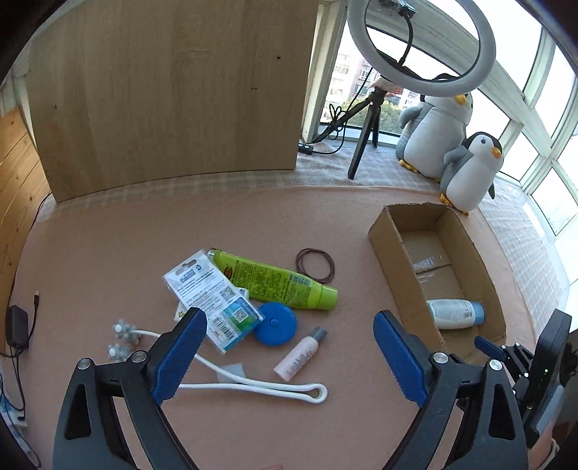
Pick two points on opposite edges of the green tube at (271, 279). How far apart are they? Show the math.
True size ≈ 4.3 cm
Edge pixels: (265, 302), (275, 266)
Size in the image = √((275 − 265)² + (302 − 266)²) = 37 px
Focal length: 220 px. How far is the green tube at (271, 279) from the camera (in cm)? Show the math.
Depth = focal length × true size ÷ size in the image = 220 × 4.3 ÷ 37 = 25.6 cm
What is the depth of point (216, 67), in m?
0.236
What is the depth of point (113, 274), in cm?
23.6
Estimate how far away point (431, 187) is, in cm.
46.2
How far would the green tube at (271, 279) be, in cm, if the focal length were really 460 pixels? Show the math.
Depth = focal length × true size ÷ size in the image = 460 × 4.3 ÷ 37 = 53.5 cm
